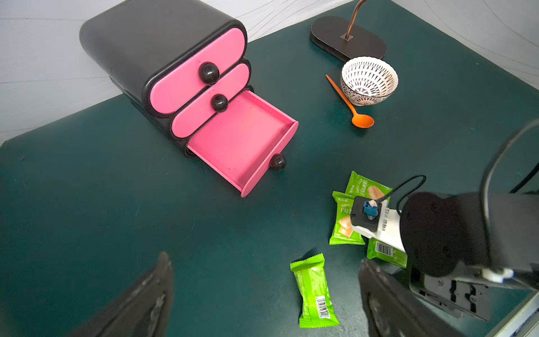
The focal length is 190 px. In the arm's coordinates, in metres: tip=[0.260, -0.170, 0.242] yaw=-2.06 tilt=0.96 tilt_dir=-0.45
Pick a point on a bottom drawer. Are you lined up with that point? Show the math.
Bottom drawer: at (249, 132)
Spot straight below the gripper: (274, 270)
Offset right in the image: about -0.045 m
Offset up in the image: about 0.234 m
Image right, in the arm's axes = (cos(yaw), sin(yaw)) = (cos(-2.06), sin(-2.06)) = (-0.470, -0.883)
Image up, in the arm's axes = (-sin(yaw), cos(yaw)) = (0.883, -0.470)
Move = offset right * image right + offset up * image up = -0.045 * (-0.470, -0.883) + 0.234 * (0.883, -0.470) = (0.228, -0.070) m
New position = tip + move = (0.260, -0.170) + (0.228, -0.070) = (0.488, -0.240) m
Distance to move = sqrt(0.228^2 + (-0.070)^2) = 0.239 m
Lined up (within 0.02 m)? 0.239 >= 0.02, so no
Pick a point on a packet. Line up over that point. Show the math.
Packet: at (307, 269)
Spot straight below the gripper: (274, 270)
Offset right in the image: about 0.049 m
Offset up in the image: about 0.001 m
Image right, in the arm's axes = (cos(yaw), sin(yaw)) = (cos(-2.06), sin(-2.06)) = (-0.470, -0.883)
Image up, in the arm's axes = (-sin(yaw), cos(yaw)) = (0.883, -0.470)
Move = offset right * image right + offset up * image up = 0.049 * (-0.470, -0.883) + 0.001 * (0.883, -0.470) = (-0.022, -0.044) m
New position = tip + move = (0.260, -0.170) + (-0.022, -0.044) = (0.238, -0.214) m
Distance to move = sqrt((-0.022)^2 + (-0.044)^2) = 0.049 m
Lined up to begin with (within 0.02 m)? 0.049 >= 0.02, so no
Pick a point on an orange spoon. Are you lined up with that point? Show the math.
Orange spoon: at (362, 121)
Spot straight below the gripper: (274, 270)
Offset right in the image: about 0.192 m
Offset up in the image: about 0.265 m
Image right, in the arm's axes = (cos(yaw), sin(yaw)) = (cos(-2.06), sin(-2.06)) = (-0.470, -0.883)
Image up, in the arm's axes = (-sin(yaw), cos(yaw)) = (0.883, -0.470)
Move = offset right * image right + offset up * image up = 0.192 * (-0.470, -0.883) + 0.265 * (0.883, -0.470) = (0.144, -0.294) m
New position = tip + move = (0.260, -0.170) + (0.144, -0.294) = (0.404, -0.464) m
Distance to move = sqrt(0.144^2 + (-0.294)^2) = 0.327 m
Lined up (within 0.02 m)? 0.327 >= 0.02, so no
